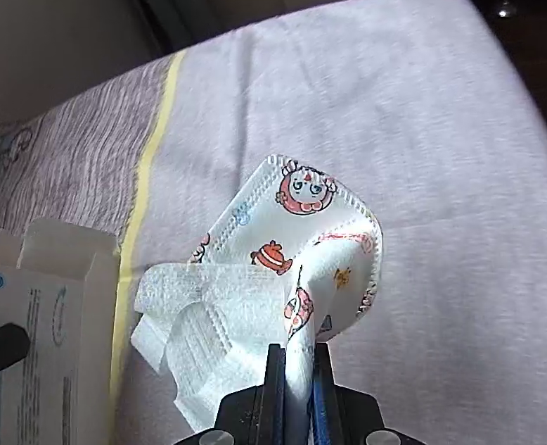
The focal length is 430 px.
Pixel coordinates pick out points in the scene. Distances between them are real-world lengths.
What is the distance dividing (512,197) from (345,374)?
12.1cm

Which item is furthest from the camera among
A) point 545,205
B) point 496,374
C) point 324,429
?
point 545,205

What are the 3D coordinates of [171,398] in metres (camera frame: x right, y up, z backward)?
(-0.053, -0.088, -0.202)

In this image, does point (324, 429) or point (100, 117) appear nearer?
point (324, 429)

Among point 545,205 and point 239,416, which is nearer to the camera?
point 239,416

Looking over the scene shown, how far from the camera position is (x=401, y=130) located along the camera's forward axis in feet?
0.79

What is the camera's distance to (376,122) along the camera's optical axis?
0.822ft

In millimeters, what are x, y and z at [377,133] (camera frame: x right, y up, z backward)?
(60, 53, -246)

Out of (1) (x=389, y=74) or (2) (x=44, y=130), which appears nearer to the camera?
(1) (x=389, y=74)

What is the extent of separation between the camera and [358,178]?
0.23 m

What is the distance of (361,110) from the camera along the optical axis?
0.26m

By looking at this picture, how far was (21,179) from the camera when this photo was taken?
14.53 inches

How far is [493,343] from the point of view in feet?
0.53

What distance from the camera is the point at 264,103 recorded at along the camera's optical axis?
293 millimetres

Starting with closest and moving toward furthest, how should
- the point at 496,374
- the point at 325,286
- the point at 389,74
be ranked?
1. the point at 325,286
2. the point at 496,374
3. the point at 389,74

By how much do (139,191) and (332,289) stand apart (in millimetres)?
212

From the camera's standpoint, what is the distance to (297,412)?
0.10 meters

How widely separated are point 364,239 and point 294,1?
1.01m

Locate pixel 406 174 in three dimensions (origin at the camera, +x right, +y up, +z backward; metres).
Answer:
(0.071, 0.026, -0.223)

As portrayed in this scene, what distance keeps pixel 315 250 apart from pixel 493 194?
0.13 metres

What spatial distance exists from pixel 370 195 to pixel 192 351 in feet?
0.44

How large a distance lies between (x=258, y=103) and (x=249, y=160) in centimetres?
5.3

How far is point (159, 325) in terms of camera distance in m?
0.14
